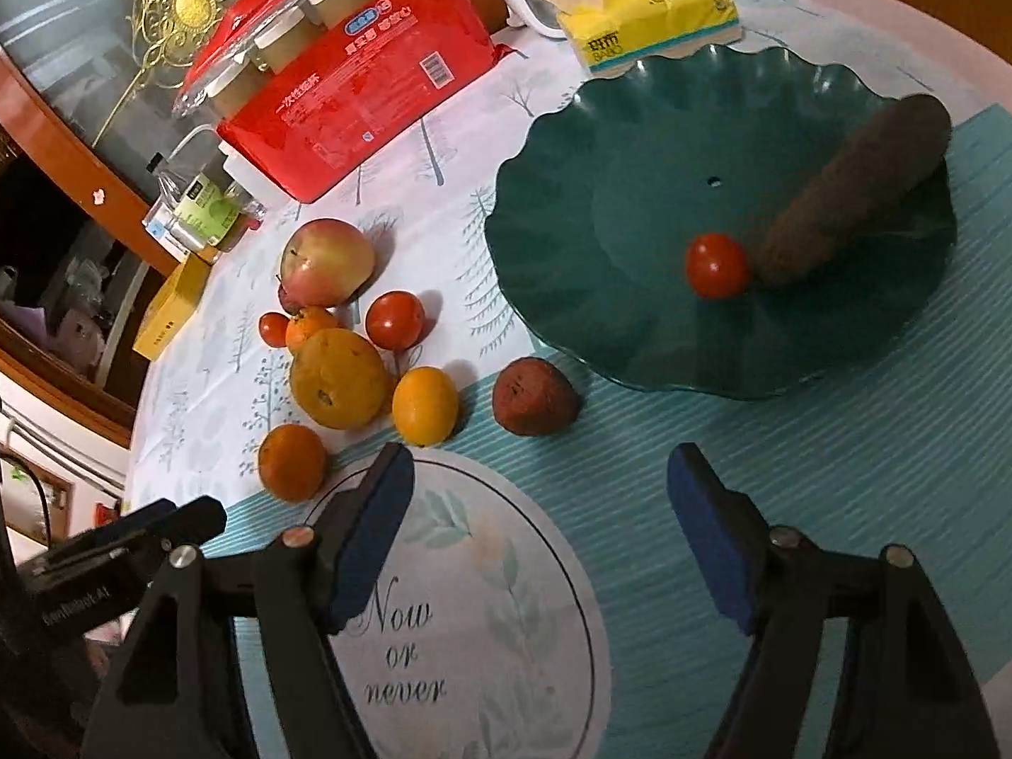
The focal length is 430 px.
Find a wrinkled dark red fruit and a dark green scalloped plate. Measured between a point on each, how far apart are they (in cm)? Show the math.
Wrinkled dark red fruit: pixel (534, 395), depth ~ 16.3 cm
Dark green scalloped plate: pixel (609, 178), depth ~ 23.4 cm
Gap in the image plane ~ 11.9 cm
Depth gap = 23.4 - 16.3 = 7.1 cm
Distance = sqrt(gap in the image plane**2 + depth gap**2) = sqrt(11.9**2 + 7.1**2) = 13.9 cm
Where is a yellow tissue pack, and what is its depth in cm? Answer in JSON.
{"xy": [651, 15], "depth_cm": 25.1}
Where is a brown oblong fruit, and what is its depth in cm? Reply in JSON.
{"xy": [851, 194], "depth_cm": 12.3}
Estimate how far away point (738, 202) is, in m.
0.188
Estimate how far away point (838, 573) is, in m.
0.060
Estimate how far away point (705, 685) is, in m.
0.105
